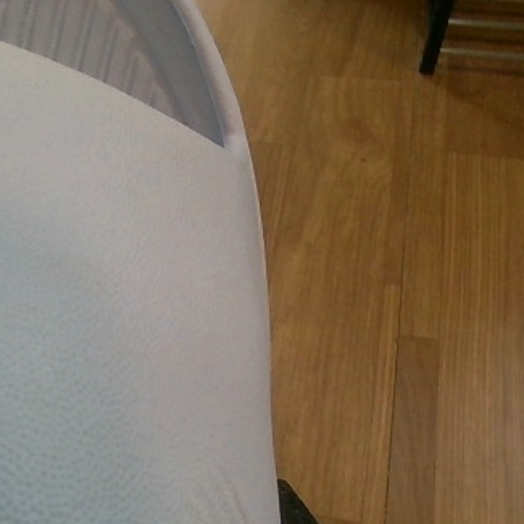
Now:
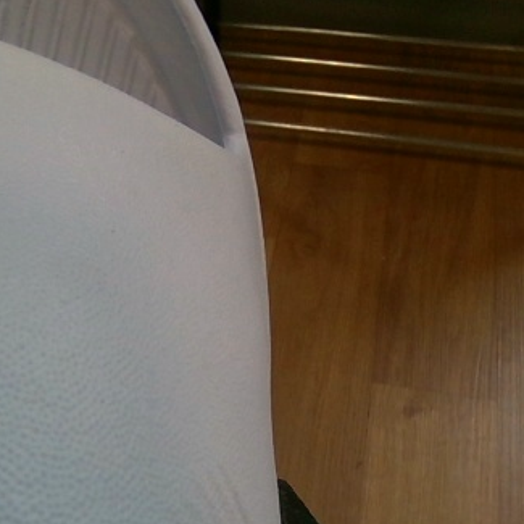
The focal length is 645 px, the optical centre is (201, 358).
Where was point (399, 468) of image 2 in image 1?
[400, 468]
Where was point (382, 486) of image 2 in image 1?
[384, 486]
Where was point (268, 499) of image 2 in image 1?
on the gripper
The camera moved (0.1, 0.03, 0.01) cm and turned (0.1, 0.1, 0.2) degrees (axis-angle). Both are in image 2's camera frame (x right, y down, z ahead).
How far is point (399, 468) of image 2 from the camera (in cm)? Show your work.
Same point in image 1: (400, 468)
Lens distortion: small
With the camera's turn undone = (400, 468) rotated by (-0.1, -0.1, -0.2) degrees = (399, 468)
Parallax in x = 399 - 399 = 0 px, too small to triangulate
Depth ≈ 51.1 cm
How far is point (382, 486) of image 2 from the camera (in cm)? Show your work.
Same point in image 1: (384, 486)
Lens distortion: small
With the camera's turn undone = (384, 486) rotated by (-0.1, -0.1, -0.2) degrees = (383, 486)
Parallax in x = 383 - 382 = 1 px, too small to triangulate
Depth ≈ 50.4 cm
